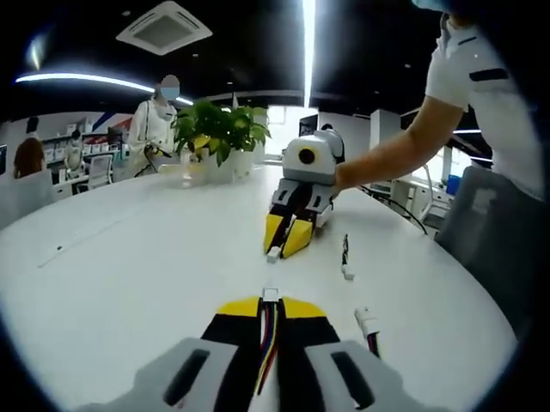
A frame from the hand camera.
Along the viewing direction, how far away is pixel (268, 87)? 406.6 cm
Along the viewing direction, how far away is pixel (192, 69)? 274.7 cm
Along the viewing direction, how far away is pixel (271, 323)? 10.1 cm
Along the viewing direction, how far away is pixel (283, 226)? 21.5 cm
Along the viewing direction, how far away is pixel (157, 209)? 31.2 cm
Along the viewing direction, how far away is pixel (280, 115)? 504.9 cm
